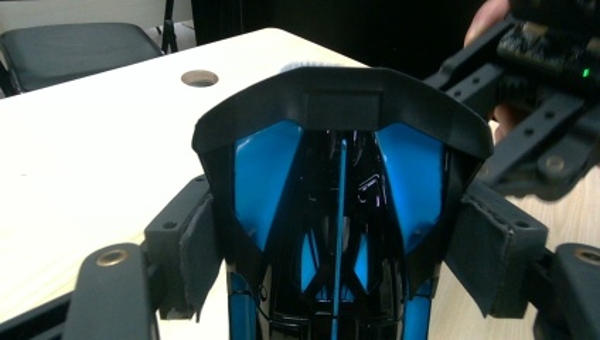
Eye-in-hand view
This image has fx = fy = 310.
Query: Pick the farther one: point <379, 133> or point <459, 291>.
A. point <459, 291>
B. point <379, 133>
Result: A.
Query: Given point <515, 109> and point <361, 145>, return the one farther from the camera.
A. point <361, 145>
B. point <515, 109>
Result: B.
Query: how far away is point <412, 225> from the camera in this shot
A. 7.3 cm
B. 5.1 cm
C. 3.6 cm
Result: A.
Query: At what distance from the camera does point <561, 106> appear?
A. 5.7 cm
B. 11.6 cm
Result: B.
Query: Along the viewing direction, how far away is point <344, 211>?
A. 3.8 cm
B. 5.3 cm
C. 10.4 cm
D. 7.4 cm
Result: D.
